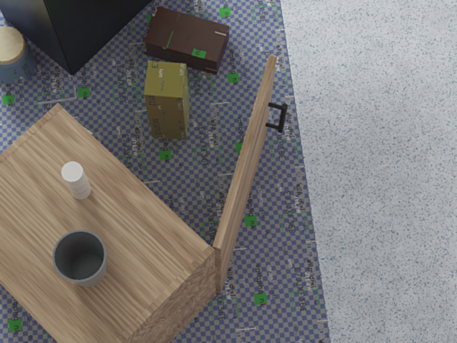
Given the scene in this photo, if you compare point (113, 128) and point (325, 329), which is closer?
point (325, 329)

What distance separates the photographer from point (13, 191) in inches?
53.62

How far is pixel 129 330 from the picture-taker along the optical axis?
1.29 metres

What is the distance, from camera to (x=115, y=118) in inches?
70.72

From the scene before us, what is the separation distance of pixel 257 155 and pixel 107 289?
46.8 cm

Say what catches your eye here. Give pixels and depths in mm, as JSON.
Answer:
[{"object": "cylinder", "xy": [76, 180], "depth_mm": 1277}, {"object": "box", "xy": [167, 99], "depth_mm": 1595}]

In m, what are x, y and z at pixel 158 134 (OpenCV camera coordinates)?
(-0.144, -0.075, 1.767)

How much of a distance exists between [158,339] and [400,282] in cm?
105.6

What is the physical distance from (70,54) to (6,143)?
0.23m

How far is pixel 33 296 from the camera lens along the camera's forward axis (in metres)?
1.31

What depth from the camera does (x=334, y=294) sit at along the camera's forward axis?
2381 mm

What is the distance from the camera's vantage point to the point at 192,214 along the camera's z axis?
173.1 centimetres

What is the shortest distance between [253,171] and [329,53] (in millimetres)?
1060

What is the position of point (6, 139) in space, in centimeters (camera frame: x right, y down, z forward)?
(-45.9, -6.6, 177.9)

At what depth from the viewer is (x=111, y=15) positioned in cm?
177.9

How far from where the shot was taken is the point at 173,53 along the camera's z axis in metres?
1.79

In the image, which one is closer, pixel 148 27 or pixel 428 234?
pixel 148 27

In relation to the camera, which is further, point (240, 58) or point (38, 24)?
point (240, 58)
